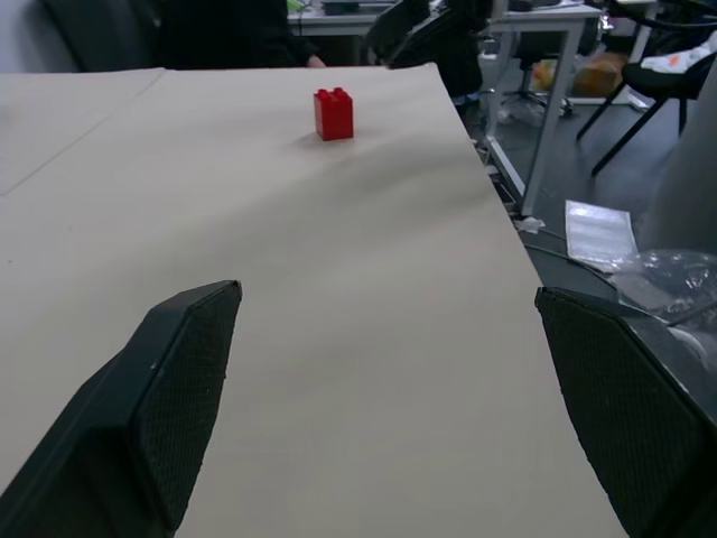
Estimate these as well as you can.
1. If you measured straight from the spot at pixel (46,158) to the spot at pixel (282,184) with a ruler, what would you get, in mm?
Roughly 266 millimetres.
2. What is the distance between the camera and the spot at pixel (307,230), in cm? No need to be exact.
Approximately 31 centimetres.
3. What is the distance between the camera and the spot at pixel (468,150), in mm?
408 millimetres.
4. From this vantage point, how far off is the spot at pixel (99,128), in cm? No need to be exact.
51 centimetres from the camera.
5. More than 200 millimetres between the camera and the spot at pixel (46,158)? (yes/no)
yes
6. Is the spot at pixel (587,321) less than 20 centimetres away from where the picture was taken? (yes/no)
yes
